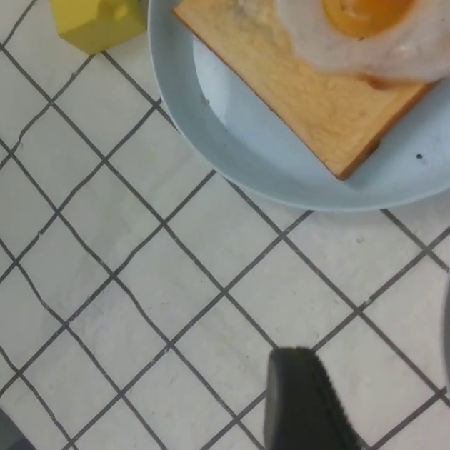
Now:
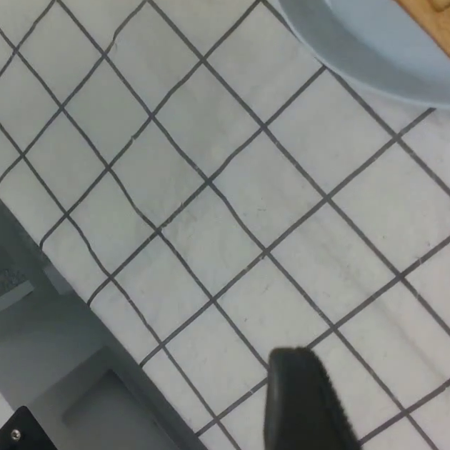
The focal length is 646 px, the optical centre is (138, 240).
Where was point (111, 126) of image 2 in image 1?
[17, 221]
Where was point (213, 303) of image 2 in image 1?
[121, 397]
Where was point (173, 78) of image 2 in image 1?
[77, 177]
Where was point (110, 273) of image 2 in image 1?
[18, 368]
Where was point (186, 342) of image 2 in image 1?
[96, 439]
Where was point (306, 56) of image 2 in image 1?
[198, 160]
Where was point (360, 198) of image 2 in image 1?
[254, 292]
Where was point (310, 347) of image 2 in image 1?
[215, 439]
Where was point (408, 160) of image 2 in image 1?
[294, 256]
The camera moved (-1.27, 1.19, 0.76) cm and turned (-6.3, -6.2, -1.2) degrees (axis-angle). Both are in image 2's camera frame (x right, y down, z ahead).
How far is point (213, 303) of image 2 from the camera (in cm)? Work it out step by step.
Match in image 1: (121, 397)
Lens distortion: small
Corrected for the turn = (121, 397) rotated by (6.3, 6.2, 1.2) degrees = (188, 324)
Disparity in x = 188 - 213 = -25 px
Pixels from centre = 188 - 138 = 50 px
Depth = (focal length · move right - pixels from centre · move ahead) / disparity = (646 · (-1.27) - 50 · 0.76) / (-25) = (-820.42 - 38) / (-25) = -858.42 / (-25) = 34.3 cm
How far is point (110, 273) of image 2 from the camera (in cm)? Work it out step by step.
Match in image 1: (18, 368)
Lens distortion: small
Corrected for the turn = (18, 368) rotated by (6.3, 6.2, 1.2) degrees = (89, 292)
Disparity in x = 89 - 110 = -21 px
Pixels from centre = 89 - 138 = -49 px
Depth = (focal length · move right - pixels from centre · move ahead) / disparity = (646 · (-1.27) - (-49) · 0.76) / (-21) = (-820.42 - (-37.24)) / (-21) = -783.18 / (-21) = 37.3 cm
